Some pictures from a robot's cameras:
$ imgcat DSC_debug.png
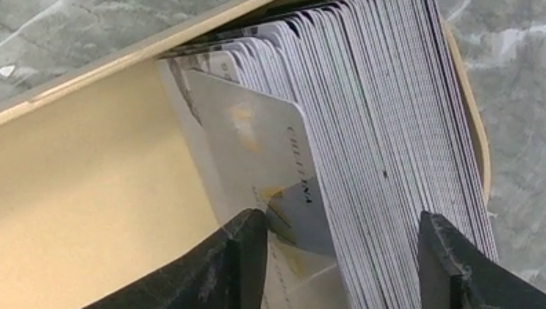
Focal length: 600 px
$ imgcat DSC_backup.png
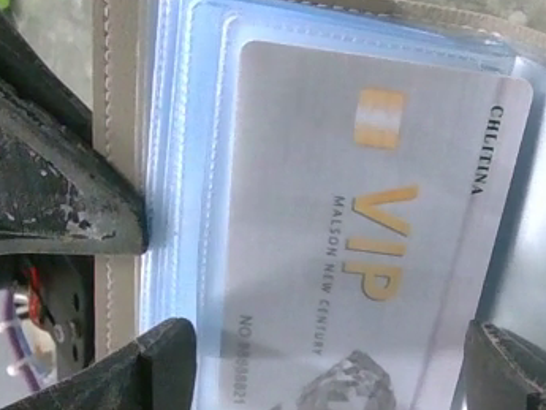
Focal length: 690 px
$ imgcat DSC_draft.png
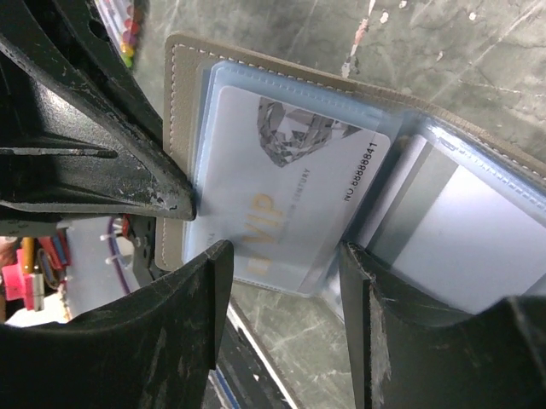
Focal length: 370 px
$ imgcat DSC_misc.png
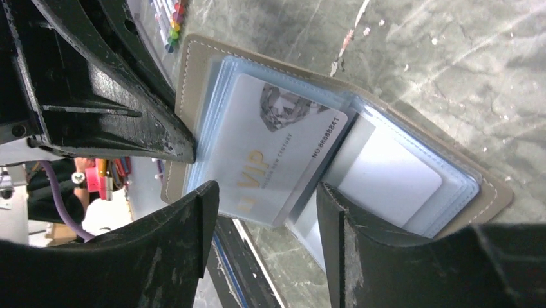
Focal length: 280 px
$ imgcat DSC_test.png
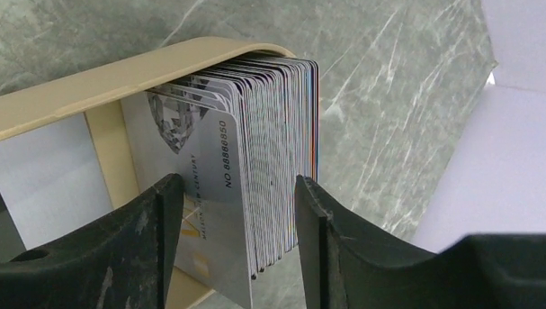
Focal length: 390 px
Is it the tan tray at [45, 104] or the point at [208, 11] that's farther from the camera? The point at [208, 11] is the more distant one.
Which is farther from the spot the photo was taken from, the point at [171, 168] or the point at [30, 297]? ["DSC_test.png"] The point at [171, 168] is the farther one.
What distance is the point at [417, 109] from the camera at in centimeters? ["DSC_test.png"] It's roughly 37 centimeters from the lens.
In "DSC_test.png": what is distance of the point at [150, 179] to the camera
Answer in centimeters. 17 centimeters.
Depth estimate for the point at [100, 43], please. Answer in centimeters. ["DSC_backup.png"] Roughly 15 centimeters from the viewpoint.
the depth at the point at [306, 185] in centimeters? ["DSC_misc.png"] Somewhere near 15 centimeters.
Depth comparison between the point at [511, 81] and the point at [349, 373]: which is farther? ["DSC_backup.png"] That's the point at [349, 373].
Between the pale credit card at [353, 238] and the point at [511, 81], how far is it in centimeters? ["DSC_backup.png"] About 4 centimeters apart.
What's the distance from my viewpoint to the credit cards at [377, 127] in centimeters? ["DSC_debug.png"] It's about 14 centimeters away.
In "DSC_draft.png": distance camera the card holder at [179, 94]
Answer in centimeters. Roughly 12 centimeters from the viewpoint.
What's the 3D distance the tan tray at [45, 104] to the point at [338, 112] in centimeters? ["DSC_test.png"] About 20 centimeters, straight-line.
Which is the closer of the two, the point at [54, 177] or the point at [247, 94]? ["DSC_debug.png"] The point at [247, 94] is closer.
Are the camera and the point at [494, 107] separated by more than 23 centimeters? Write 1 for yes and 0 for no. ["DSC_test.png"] 1
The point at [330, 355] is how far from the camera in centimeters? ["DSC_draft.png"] The depth is 19 centimeters.
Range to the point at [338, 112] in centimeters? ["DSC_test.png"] Its depth is about 28 centimeters.
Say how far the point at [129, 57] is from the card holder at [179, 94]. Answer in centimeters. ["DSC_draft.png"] roughly 29 centimeters
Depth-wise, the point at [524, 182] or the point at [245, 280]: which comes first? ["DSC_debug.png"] The point at [245, 280] is closer to the camera.
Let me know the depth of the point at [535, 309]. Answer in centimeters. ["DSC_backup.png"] The point at [535, 309] sits about 12 centimeters away.
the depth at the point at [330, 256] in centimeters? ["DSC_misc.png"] 11 centimeters, roughly.
